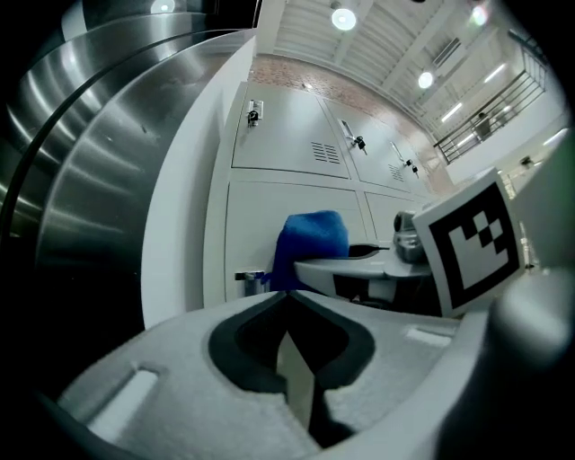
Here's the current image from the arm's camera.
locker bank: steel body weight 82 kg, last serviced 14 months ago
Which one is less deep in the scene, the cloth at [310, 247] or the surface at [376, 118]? The cloth at [310, 247]
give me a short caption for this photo robot gripper facing a row of lockers
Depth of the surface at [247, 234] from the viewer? 19.7 centimeters
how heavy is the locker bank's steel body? 82 kg
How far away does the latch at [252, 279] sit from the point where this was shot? 17.9 centimeters
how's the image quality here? fisheye distorted, a bit soft, with dark corners
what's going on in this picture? a wide-angle wrist camera looks past a pale gripper toward a blue item in front of light grey lockers with keys in some locks, with a shiny metal surface on the left and a black and white square marker on the right.
